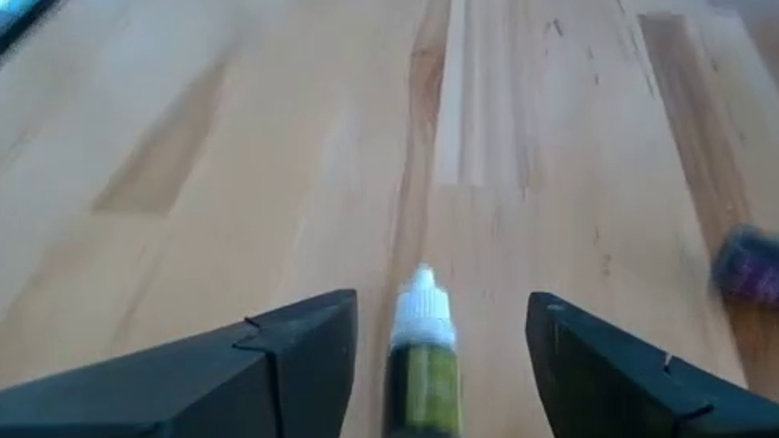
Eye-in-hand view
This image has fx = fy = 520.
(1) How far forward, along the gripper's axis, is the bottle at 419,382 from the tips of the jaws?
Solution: 0.4 in
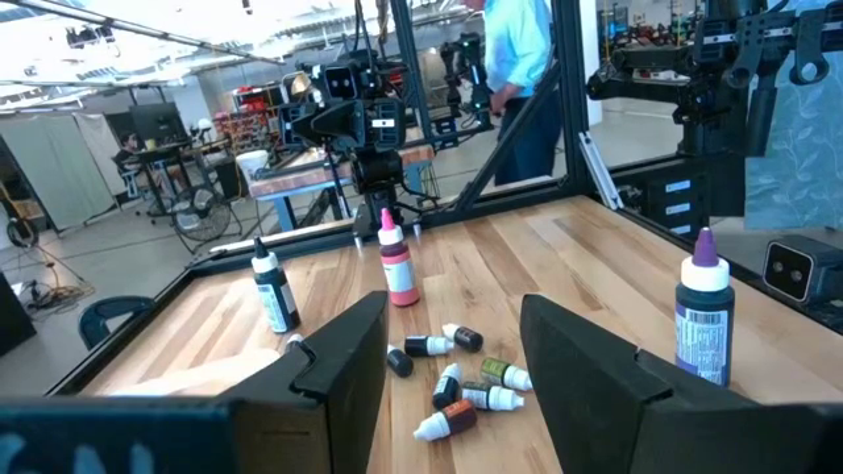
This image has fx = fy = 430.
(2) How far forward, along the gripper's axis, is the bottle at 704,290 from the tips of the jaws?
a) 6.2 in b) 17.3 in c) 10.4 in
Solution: a) 6.2 in
